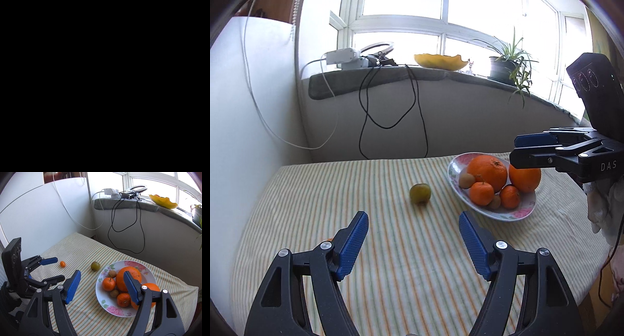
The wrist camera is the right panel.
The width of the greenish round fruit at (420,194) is 3.3 cm.
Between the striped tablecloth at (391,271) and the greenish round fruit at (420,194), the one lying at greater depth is the greenish round fruit.
